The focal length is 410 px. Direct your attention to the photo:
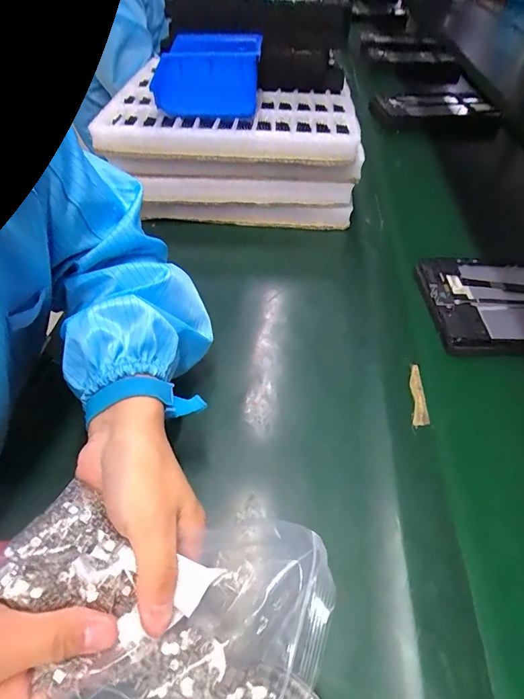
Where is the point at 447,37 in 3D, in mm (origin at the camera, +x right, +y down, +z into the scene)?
(552, -931, 1225)

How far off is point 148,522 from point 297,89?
64.1 cm

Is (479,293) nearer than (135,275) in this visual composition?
No

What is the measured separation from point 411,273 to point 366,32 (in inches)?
42.18

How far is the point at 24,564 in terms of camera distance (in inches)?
8.22

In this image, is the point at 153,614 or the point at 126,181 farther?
the point at 126,181

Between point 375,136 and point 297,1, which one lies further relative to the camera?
point 375,136

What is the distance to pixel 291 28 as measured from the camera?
591mm

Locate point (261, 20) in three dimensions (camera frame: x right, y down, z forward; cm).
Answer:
(-0.1, -50.2, 62.6)

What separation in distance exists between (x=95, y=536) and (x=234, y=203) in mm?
450

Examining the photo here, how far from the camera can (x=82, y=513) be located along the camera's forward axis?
234 millimetres

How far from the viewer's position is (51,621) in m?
0.20

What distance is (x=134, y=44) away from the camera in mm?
771

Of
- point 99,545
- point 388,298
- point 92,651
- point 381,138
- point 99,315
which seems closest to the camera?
point 92,651

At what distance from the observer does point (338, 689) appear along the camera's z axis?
25.0 cm

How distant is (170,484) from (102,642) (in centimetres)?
7.9

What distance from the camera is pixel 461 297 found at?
1.535 feet

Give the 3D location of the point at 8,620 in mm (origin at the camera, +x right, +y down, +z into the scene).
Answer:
(-121, 128, 195)

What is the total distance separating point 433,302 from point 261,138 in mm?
283

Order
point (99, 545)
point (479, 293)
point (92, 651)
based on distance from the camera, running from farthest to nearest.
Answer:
point (479, 293), point (99, 545), point (92, 651)

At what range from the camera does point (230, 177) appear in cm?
52.7

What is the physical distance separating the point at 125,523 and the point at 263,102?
1.904ft

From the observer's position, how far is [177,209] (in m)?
0.57
